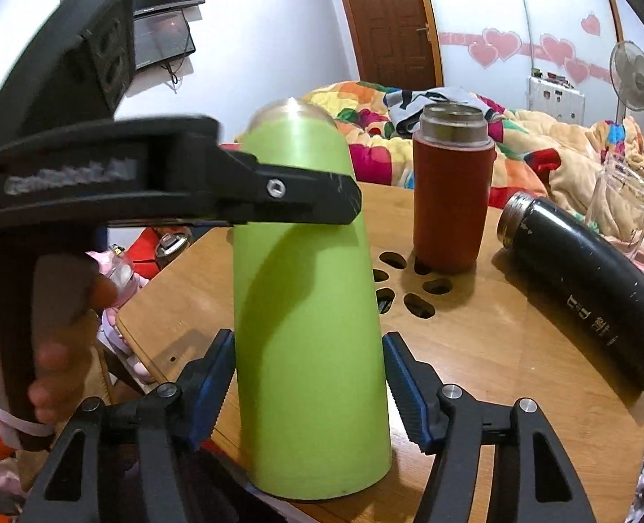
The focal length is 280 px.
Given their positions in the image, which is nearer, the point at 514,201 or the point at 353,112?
the point at 514,201

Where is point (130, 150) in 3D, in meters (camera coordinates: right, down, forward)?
(-0.043, -0.026, 0.049)

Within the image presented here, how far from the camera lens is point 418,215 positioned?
0.204m

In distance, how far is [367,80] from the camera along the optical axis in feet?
7.838

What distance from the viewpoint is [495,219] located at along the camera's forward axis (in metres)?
0.256

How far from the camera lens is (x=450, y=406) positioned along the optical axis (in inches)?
2.63

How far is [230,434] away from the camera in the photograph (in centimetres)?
14.1

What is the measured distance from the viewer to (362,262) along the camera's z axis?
0.368ft

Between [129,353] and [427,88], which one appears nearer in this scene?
[129,353]

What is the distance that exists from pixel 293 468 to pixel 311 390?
3.1 cm

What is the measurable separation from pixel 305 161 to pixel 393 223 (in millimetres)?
178

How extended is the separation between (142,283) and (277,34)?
1.976 meters

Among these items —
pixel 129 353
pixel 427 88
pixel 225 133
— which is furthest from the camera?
pixel 427 88

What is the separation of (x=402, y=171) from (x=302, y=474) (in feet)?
1.656

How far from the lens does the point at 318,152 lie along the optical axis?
12.6cm

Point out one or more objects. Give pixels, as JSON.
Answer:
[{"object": "black flask", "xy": [590, 283]}]

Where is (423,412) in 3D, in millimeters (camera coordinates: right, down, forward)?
(30, 43, 68)

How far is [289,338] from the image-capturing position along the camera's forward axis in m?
0.092
